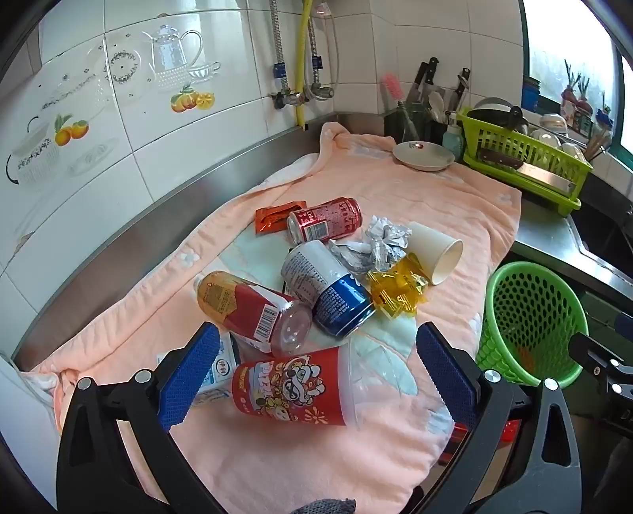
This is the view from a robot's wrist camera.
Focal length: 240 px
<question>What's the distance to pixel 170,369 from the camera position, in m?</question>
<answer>0.069 meters</answer>
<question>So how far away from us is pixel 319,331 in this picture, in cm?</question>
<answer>29.2 centimeters</answer>
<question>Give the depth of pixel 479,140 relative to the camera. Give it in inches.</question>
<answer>18.5 inches</answer>
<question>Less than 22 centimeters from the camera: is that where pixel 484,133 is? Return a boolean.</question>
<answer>false</answer>
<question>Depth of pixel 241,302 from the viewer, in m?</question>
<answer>0.244 meters</answer>
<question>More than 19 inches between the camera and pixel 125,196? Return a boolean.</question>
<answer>false</answer>
